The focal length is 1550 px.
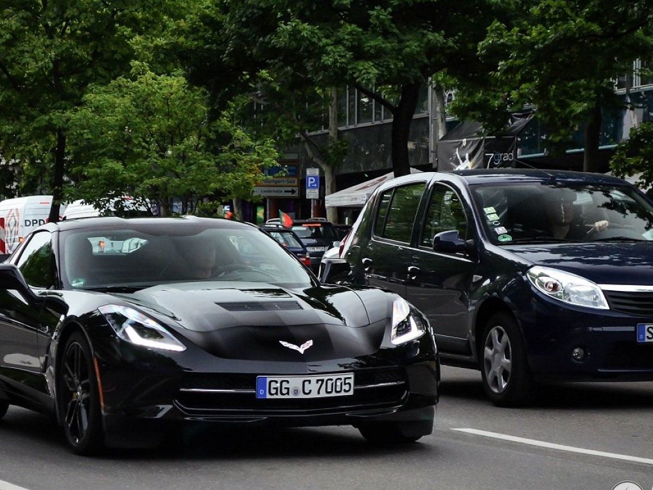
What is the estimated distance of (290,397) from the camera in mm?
7461

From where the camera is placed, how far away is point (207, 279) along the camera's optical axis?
8.58m

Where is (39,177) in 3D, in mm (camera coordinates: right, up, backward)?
(-11616, 2729, -62458)

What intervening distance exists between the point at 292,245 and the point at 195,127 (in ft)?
11.1

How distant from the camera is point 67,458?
25.4ft

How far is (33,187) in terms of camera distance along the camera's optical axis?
6513cm

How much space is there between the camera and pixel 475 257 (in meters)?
11.2

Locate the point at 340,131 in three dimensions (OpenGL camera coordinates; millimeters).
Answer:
(527, 4245, -57882)

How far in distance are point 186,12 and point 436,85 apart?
7354 mm

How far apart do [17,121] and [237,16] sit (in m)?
5.22

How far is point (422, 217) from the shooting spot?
40.2 feet

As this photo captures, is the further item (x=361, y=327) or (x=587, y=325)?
(x=587, y=325)

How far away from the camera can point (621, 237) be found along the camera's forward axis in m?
11.3

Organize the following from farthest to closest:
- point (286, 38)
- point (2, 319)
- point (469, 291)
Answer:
point (286, 38), point (469, 291), point (2, 319)

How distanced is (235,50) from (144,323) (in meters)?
23.3

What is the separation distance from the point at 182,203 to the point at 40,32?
469cm

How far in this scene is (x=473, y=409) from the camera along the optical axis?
1048cm

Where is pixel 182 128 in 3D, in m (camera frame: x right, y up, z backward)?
(-3.04, 2.44, -32.51)

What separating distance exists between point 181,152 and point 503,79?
43.6ft

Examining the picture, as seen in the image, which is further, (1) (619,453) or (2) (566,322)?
(2) (566,322)

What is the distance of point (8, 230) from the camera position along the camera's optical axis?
137 ft

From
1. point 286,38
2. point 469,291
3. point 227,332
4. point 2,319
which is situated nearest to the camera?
point 227,332

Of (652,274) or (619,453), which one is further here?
(652,274)
